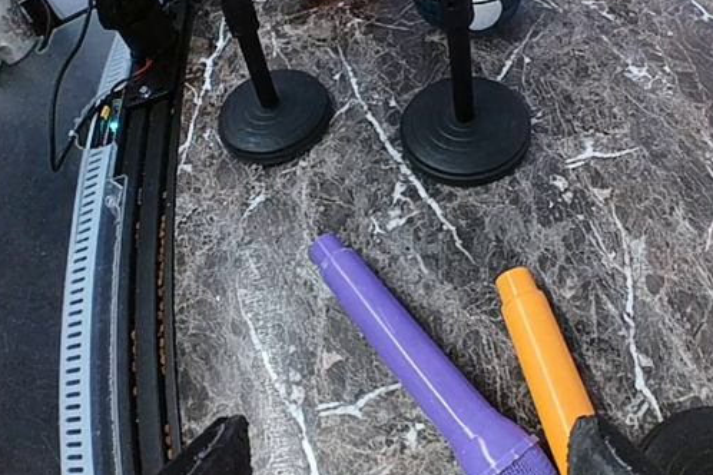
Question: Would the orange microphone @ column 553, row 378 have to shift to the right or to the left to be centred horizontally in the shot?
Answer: left

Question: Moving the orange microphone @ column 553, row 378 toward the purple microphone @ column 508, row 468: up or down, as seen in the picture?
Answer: down

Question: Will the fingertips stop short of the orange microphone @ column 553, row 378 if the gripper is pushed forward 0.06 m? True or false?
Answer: true

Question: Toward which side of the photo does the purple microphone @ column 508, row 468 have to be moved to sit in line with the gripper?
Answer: left

